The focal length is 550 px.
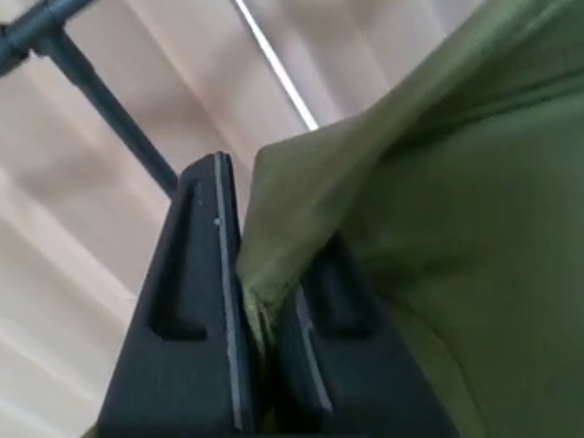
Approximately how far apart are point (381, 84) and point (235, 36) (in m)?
0.220

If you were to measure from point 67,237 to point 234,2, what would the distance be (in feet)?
1.380

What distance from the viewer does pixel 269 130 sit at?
77.5 centimetres

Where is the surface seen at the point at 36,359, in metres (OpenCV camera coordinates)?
(-0.475, 0.264, 0.968)

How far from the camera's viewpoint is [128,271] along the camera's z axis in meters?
0.857

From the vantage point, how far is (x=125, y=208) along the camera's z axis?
2.635 ft

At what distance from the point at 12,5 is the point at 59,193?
0.897 feet

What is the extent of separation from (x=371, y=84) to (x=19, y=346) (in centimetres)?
74.9

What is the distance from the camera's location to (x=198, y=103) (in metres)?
0.747

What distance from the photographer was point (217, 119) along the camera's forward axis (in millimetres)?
769

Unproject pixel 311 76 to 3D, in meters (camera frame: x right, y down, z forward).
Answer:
(0.023, -0.186, 0.718)

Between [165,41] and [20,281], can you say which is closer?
[165,41]

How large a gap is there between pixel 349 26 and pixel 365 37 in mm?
28

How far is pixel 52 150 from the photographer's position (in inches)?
28.00

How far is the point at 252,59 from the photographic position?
69.3 cm

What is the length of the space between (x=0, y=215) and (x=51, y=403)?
1.587 ft

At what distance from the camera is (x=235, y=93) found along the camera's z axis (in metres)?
0.730

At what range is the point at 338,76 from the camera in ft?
2.414

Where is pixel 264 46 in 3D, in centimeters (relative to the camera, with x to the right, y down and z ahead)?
(-3.6, -21.7, 68.1)
